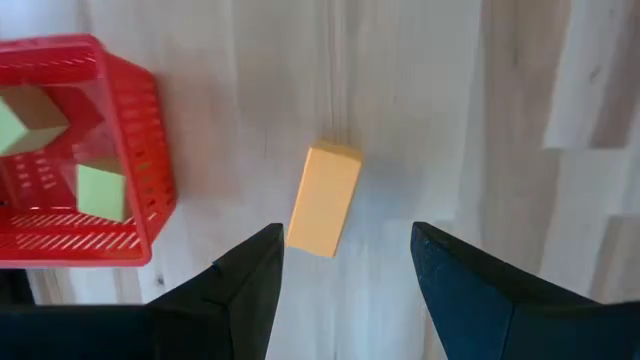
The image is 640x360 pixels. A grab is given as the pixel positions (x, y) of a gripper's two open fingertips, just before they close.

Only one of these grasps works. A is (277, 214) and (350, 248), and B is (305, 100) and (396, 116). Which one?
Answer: A

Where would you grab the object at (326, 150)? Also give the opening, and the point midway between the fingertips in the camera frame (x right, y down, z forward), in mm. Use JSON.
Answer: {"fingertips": [[285, 180], [367, 204]], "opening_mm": 52, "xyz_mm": [3, 6, 200]}

